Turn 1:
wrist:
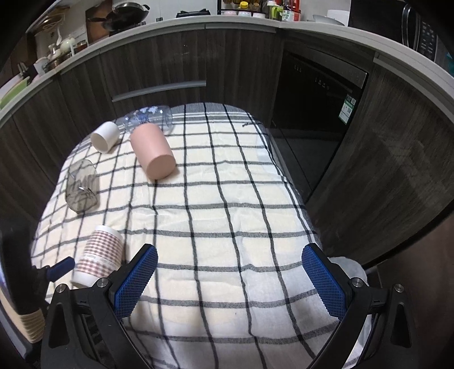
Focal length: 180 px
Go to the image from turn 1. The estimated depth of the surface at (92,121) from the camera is 843 millimetres.
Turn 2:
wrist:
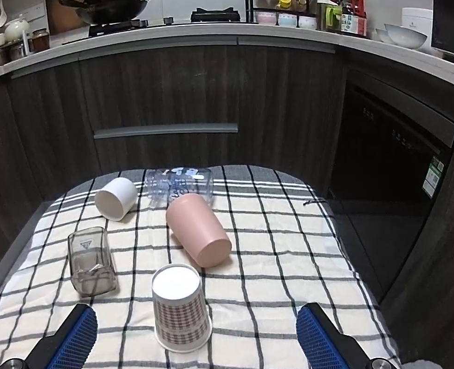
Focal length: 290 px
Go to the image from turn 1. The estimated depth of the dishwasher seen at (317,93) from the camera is 498 millimetres.
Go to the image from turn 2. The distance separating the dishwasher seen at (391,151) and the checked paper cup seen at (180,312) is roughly 705 millimetres.
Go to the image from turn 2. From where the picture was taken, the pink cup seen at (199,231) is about 409 millimetres away.
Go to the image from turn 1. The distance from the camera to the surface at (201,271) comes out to 217 millimetres.
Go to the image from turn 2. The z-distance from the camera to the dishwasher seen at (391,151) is 697 millimetres.
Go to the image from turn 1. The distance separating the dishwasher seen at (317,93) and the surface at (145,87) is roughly 886 millimetres.
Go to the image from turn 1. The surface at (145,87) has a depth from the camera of 772 millimetres.
